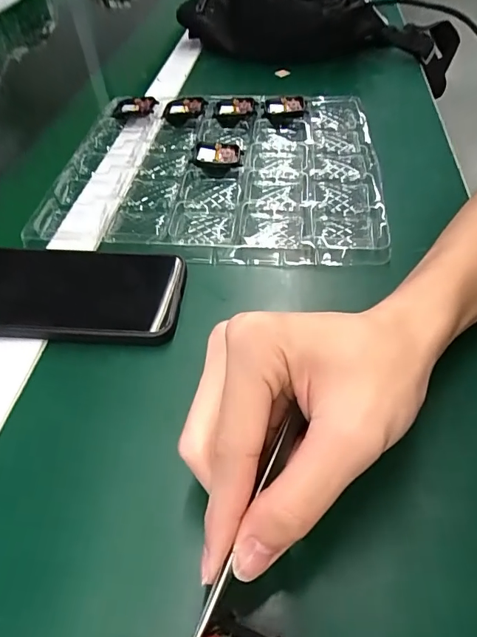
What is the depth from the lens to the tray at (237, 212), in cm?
41.4
